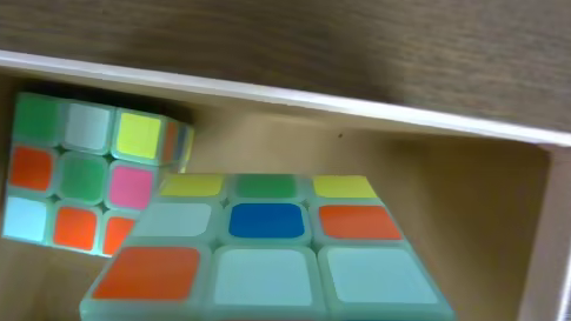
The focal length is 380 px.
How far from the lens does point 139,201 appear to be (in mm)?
138

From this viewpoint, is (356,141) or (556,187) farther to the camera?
(356,141)

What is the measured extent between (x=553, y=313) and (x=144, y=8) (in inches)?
8.02

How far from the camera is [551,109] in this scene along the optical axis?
8.28 inches

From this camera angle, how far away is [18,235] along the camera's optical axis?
0.441 feet

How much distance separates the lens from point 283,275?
2.65 inches

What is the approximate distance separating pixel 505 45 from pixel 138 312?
21.7cm

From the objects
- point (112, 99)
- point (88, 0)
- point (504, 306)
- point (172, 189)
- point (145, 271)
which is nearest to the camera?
point (145, 271)

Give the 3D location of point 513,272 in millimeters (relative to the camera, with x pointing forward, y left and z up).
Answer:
(116, -66, -32)

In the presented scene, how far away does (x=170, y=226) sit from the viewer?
0.265 ft

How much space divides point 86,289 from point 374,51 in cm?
19.5

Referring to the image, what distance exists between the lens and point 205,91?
0.100 m

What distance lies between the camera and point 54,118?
133mm

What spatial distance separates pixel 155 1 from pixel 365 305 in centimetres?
18.3

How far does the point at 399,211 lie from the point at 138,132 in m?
0.136

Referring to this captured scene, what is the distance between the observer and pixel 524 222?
11.5cm

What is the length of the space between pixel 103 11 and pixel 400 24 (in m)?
0.153

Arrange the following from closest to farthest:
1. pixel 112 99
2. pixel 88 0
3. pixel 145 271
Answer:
pixel 145 271
pixel 112 99
pixel 88 0

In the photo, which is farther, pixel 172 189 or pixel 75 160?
pixel 75 160

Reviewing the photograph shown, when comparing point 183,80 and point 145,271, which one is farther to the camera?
point 183,80

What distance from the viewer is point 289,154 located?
197 millimetres

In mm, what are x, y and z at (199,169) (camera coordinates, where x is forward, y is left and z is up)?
(194, 44, -5)

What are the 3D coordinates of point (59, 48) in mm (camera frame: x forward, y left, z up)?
(187, 117, 58)
